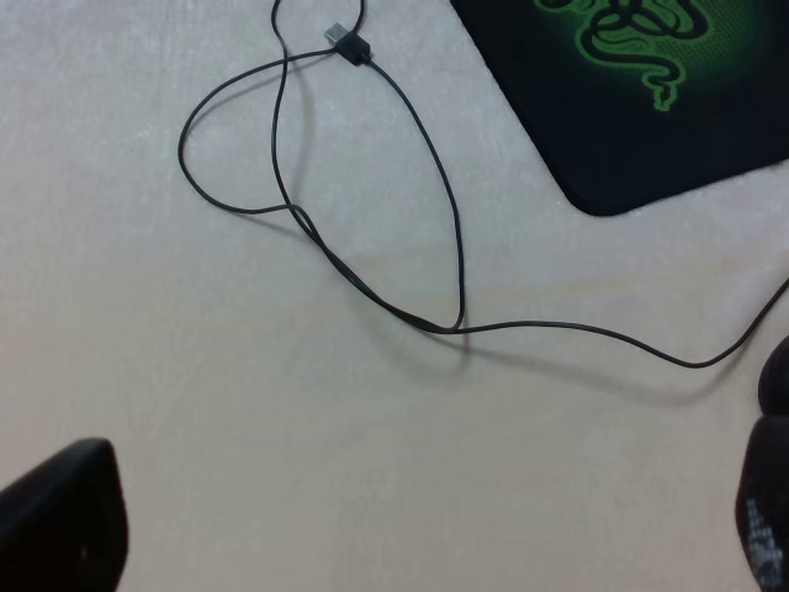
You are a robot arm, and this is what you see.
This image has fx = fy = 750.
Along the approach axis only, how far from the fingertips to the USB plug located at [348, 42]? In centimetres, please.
39.5cm

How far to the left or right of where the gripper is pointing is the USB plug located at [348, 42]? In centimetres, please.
left by 3.4cm

